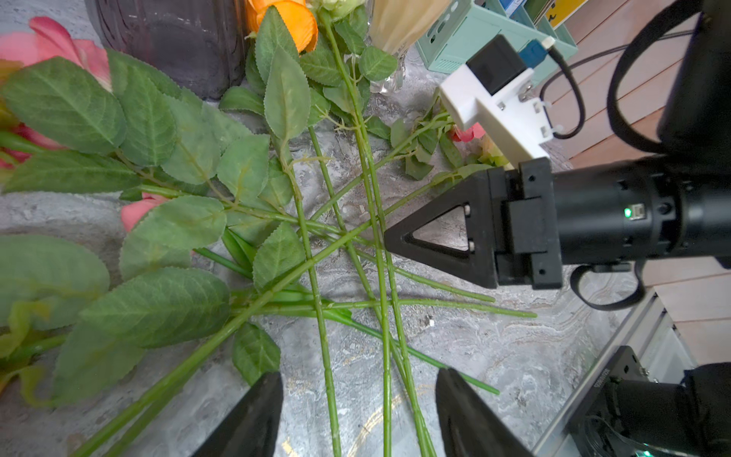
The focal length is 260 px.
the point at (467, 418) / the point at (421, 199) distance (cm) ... 24.2
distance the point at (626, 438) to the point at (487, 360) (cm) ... 18.7
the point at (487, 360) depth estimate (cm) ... 25.8
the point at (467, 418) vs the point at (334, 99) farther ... point at (334, 99)
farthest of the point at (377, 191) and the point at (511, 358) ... point at (511, 358)
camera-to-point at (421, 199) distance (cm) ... 29.2
